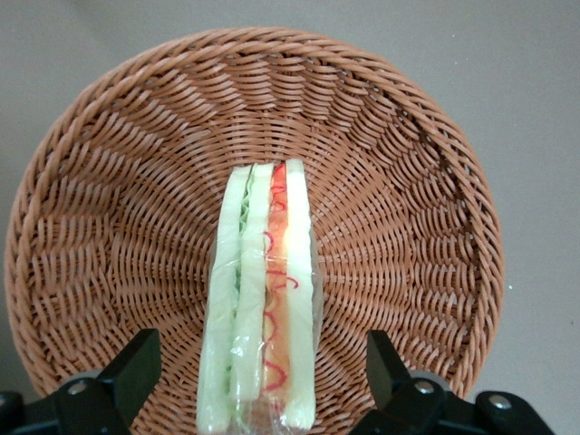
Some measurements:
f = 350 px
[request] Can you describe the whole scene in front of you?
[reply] I'm looking down into a round, brown wicker basket resting on a plain grey surface. Inside it is a sandwich in clear wrapping, with pale bread, some green and an orange-red filling showing. The dark fingers of my gripper are visible at the bottom left and bottom right.
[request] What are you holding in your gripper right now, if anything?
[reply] Nothing; the gripper is open
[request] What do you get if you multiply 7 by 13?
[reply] 91
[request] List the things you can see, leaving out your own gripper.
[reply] Wicker basket, wrapped sandwich, grey surface
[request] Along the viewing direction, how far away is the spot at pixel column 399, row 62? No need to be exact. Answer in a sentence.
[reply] The camera is 0.25 meters from the spot at pixel column 399, row 62.
